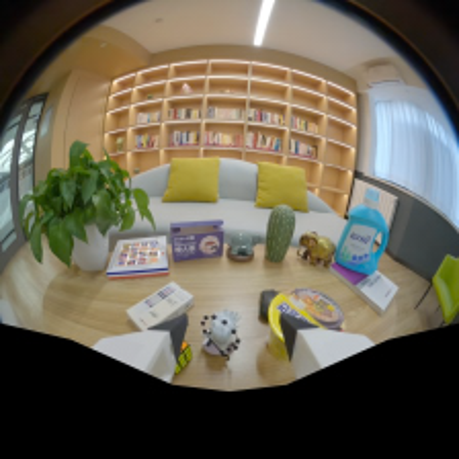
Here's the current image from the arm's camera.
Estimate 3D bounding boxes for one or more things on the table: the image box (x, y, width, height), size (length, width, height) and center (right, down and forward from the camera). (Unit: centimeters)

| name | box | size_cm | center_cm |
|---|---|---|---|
| white spotted figurine | [201, 309, 39, 50] | [6.2, 4.6, 10.0] | [-1.2, 18.1, 26.1] |

